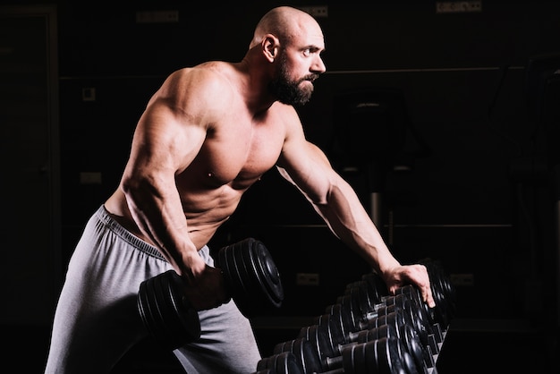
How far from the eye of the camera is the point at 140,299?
1.83 meters

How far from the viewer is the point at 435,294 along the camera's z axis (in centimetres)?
245

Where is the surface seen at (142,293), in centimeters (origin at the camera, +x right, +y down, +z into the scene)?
(-32, 24, 185)

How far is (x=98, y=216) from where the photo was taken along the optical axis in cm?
229

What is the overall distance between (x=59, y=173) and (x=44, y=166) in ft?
0.48

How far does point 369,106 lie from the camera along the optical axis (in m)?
4.52

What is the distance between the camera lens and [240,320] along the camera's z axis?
2357 millimetres

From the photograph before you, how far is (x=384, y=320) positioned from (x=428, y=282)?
0.59 m

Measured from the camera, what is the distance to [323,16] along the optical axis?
219 inches

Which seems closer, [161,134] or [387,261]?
[161,134]

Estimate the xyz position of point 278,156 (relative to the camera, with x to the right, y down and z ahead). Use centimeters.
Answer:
(0, -9, 239)

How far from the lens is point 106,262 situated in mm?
2207

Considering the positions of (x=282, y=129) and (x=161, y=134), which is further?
(x=282, y=129)

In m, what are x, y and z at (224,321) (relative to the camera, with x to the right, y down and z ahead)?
(-0.16, 0.39, 2.31)

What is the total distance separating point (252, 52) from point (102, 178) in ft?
12.4

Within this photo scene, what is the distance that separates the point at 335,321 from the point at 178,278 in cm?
43

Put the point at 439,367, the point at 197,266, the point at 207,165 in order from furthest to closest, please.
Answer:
the point at 439,367
the point at 207,165
the point at 197,266

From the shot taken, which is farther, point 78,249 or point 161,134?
point 78,249

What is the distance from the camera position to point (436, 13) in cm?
549

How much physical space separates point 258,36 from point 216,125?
280mm

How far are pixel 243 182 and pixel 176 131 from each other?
458mm

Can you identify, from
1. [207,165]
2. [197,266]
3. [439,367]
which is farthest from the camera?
[439,367]

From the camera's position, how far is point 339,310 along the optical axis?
2.16 metres
